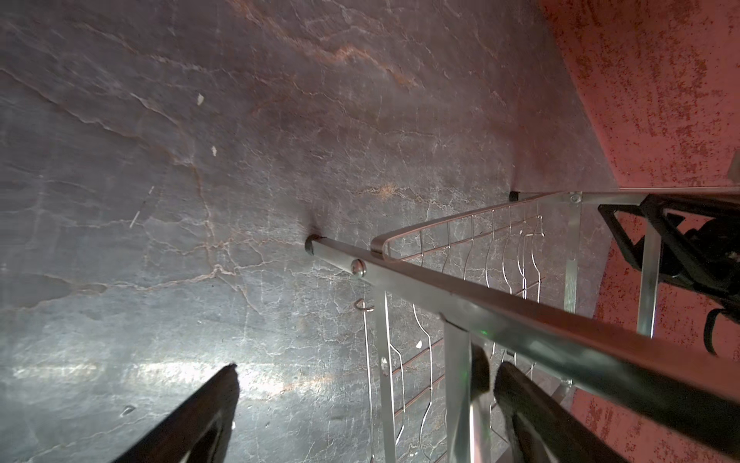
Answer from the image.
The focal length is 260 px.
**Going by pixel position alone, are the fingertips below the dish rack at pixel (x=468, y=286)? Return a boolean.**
true

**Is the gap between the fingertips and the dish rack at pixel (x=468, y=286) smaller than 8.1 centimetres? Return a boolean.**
true

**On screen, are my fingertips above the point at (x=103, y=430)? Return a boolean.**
true

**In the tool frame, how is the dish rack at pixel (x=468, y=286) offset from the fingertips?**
3.9 centimetres right, then 2.4 centimetres up, then 1.9 centimetres forward

